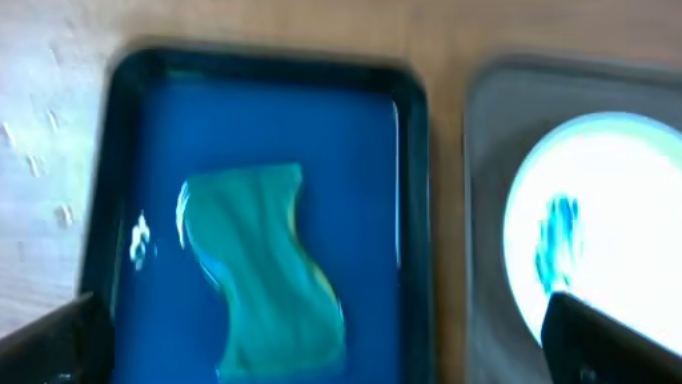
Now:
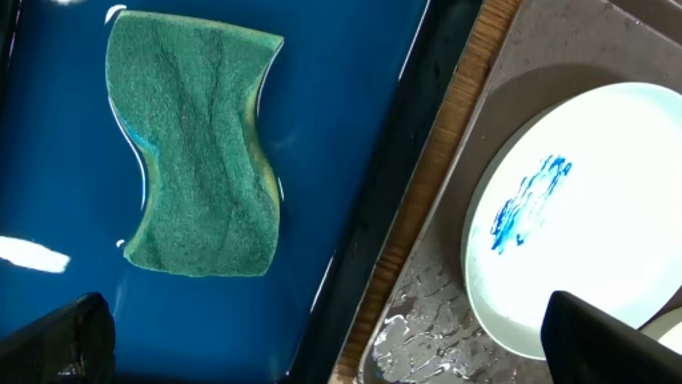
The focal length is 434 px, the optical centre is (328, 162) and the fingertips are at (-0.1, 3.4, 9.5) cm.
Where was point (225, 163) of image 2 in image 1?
[282, 268]
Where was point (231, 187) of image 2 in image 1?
[291, 287]
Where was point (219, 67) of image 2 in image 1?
[260, 193]
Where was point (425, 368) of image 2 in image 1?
out of view
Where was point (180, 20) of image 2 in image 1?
[227, 170]
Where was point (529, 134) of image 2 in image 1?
[520, 183]
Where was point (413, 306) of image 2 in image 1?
[497, 380]
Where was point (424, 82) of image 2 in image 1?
[411, 166]
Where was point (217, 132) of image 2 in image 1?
[271, 245]
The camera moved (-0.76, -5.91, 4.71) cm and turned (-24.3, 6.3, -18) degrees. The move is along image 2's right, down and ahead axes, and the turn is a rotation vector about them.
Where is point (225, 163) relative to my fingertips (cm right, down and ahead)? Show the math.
In image 1: (282, 268)
Lens distortion: small
Corrected for the turn = (282, 268) rotated by (24.3, -6.3, 18) degrees = (231, 56)
Shift in y = 56 − 163 = -107 px
Pixels from centre = 56 − 162 = -106 px
Depth = (focal length × move down − pixels from centre × move ahead) ÷ shift = (434 × (-5.91) − (-106) × 4.71) ÷ (-107) = (-2564.94 − (-499.26)) ÷ (-107) = -2065.68 ÷ (-107) = 19.3 cm
Right of the camera = (x − centre x) × depth ÷ focal length = (225 − 328) × 19.3 ÷ 434 = -4.6 cm
Down from the camera = (y − centre y) × depth ÷ focal length = (163 − 162) × 19.3 ÷ 434 = 0.0 cm
Offset = (right, down, depth) − fingertips = (-4.6, 0.0, 19.3) − (-0.1, 3.4, 9.5) = (-4.5, -3.4, 9.8) cm
Between the fingers? no
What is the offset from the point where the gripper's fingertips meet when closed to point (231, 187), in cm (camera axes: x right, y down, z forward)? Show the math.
In image 1: (291, 287)
Lens distortion: small
Corrected for the turn = (291, 287) rotated by (24.3, -6.3, 18) degrees = (236, 77)
Shift in y = 77 − 187 = -110 px
Pixels from centre = 77 − 162 = -85 px
Depth = (focal length × move down − pixels from centre × move ahead) ÷ shift = (434 × (-5.91) − (-85) × 4.71) ÷ (-110) = (-2564.94 − (-400.35)) ÷ (-110) = -2164.59 ÷ (-110) = 19.7 cm
Right of the camera = (x − centre x) × depth ÷ focal length = (231 − 328) × 19.7 ÷ 434 = -4.4 cm
Down from the camera = (y − centre y) × depth ÷ focal length = (187 − 162) × 19.7 ÷ 434 = 1.1 cm
Offset = (right, down, depth) − fingertips = (-4.4, 1.1, 19.7) − (-0.1, 3.4, 9.5) = (-4.3, -2.3, 10.2) cm
Between the fingers? no
